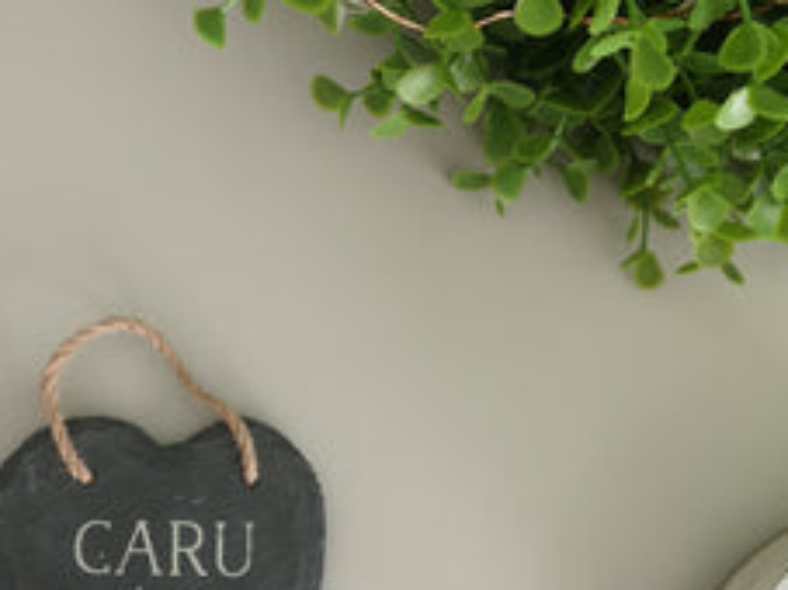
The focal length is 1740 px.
Query: Does the spot at pixel (775, 300) sit beyond the 15 inches mark from the camera? Yes or no?
Result: Yes.
Query: I need the actual distance from the twine hanging loop at (178, 373) to the spot at pixel (775, 300), not the on-screen one. [inches] Round it.
Result: They're about 7 inches apart.
Query: Estimate depth: the slate heart at (154, 581). [inches] Round it.
Result: 20 inches or so.
Query: Give me the depth of the twine hanging loop at (178, 373). [inches] Round it.
Result: That's 20 inches.
Query: distance camera the spot at pixel (616, 244)
[inches] Round it.
Result: 21 inches.
Query: I'd like the distance from the camera to the spot at pixel (91, 178). [inches] Round it.
Result: Depth: 21 inches.
Query: The spot at pixel (359, 185) is how far from the camera, in inches? Round it.
Result: Roughly 21 inches.
Query: how far away is the slate heart at (154, 581) from the spot at pixel (616, 244)
[inches] Round it.
Result: My estimate is 7 inches.
